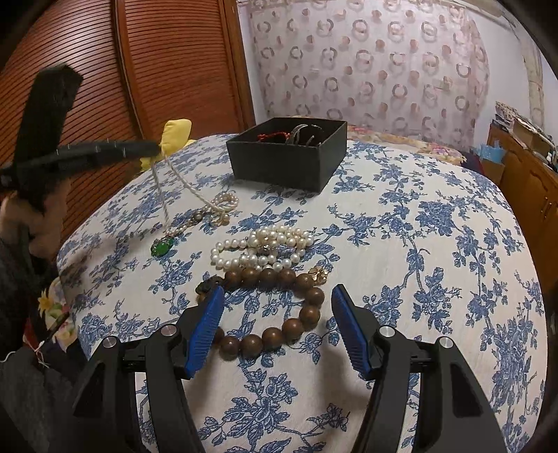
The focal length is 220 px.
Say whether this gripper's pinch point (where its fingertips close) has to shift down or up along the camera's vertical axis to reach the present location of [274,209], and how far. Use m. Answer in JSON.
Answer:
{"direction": "up", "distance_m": 0.064}

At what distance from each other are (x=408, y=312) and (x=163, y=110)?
111.0 cm

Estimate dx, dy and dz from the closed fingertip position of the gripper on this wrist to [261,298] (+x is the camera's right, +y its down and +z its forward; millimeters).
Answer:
(-13, 10, 25)

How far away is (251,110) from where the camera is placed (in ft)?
6.443

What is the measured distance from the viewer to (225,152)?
39.0 centimetres

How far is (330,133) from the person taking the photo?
0.974 feet

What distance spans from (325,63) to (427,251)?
212.7cm

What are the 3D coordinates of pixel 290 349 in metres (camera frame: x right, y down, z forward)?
(0.008, 0.073, 0.123)

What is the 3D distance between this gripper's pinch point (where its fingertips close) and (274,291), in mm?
29

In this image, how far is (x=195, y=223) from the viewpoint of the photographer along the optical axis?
0.231m

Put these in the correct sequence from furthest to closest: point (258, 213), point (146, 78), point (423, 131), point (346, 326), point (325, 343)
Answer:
point (423, 131), point (146, 78), point (258, 213), point (325, 343), point (346, 326)

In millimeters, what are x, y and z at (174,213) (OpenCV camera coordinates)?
(-134, -29, 255)

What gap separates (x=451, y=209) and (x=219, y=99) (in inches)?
51.44

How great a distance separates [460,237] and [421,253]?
0.063m

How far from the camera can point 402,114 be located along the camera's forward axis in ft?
4.938

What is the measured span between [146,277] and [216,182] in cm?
17.2

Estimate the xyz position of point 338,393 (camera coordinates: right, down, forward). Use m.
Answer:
(0.035, 0.092, 0.097)

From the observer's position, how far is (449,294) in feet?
0.414

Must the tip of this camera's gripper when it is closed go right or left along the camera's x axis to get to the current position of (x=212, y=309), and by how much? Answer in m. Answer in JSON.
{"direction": "left", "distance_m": 0.033}

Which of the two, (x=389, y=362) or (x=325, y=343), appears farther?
(x=325, y=343)

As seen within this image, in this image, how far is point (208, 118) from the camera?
41.37 inches

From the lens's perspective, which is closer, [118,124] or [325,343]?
[325,343]

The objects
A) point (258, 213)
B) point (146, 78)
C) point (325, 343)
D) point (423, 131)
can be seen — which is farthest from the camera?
point (423, 131)

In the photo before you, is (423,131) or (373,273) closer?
(373,273)

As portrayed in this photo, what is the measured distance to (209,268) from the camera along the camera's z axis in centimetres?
18.2

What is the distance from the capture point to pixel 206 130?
1.072m

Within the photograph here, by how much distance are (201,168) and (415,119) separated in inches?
79.86
